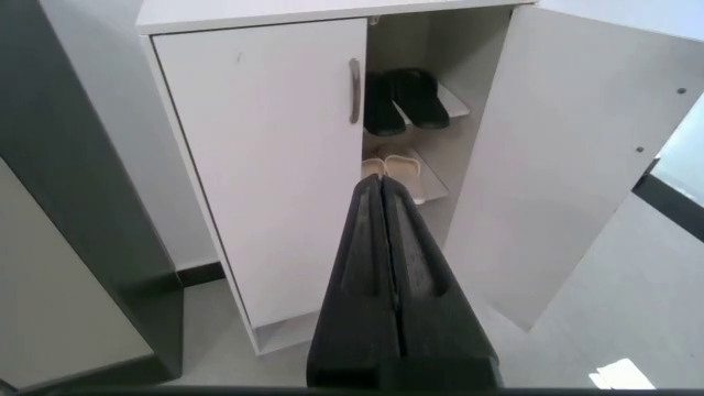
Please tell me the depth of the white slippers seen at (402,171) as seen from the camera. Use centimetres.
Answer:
93.0 centimetres
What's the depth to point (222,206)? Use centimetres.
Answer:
61.4 centimetres
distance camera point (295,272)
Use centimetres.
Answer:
79.7 centimetres
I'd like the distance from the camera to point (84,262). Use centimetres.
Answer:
59.4 centimetres
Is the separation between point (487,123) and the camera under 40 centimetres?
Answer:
no
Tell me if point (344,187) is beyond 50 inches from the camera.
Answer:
no
